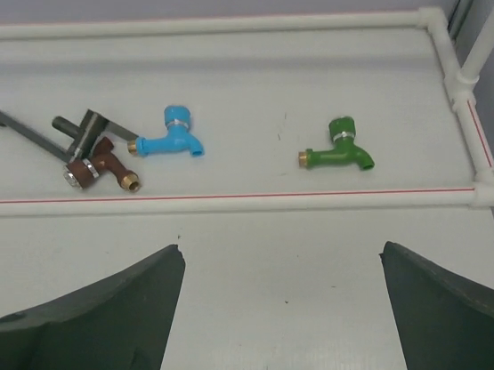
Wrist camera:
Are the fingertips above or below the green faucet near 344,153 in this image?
Below.
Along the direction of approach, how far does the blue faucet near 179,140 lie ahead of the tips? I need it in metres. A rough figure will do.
Approx. 0.32 metres.
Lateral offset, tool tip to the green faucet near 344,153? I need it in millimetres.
85 millimetres right.
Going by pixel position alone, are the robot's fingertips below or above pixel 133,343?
Above.
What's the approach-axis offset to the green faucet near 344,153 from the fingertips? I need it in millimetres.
Approx. 293 millimetres.
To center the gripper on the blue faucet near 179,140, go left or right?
Left.
